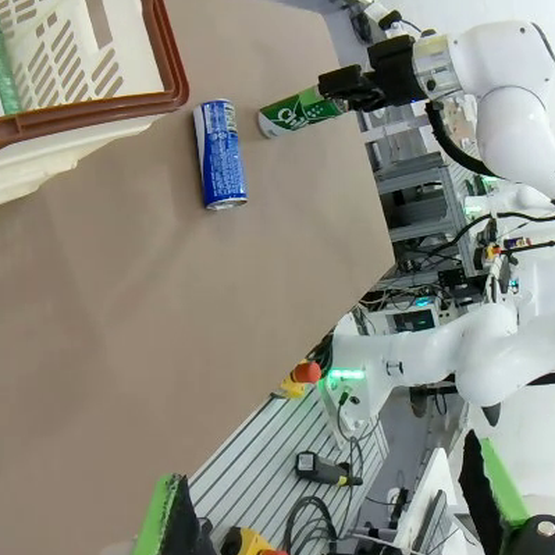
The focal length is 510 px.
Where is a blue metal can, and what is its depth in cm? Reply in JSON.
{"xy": [216, 116], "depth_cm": 57.5}
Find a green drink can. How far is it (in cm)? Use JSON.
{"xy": [306, 109], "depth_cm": 67.4}
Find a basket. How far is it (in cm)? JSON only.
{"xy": [96, 61], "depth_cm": 31.0}
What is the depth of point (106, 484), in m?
0.45
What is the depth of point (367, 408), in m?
1.09
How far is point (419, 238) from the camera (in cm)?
282.9
